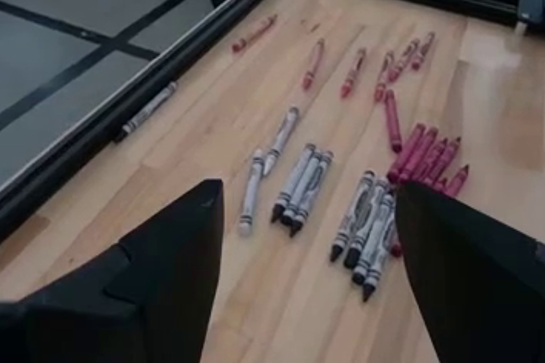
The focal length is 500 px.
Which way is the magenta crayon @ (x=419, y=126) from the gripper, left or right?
Right.
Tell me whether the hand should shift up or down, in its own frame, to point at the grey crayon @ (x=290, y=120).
Down.
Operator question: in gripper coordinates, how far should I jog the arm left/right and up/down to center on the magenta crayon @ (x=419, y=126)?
Right by 11.8 cm, down by 10.3 cm.
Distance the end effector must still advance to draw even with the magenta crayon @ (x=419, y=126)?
32.0 cm.
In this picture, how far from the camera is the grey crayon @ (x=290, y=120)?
44.4 cm.
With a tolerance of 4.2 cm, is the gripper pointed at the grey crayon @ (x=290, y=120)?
No.
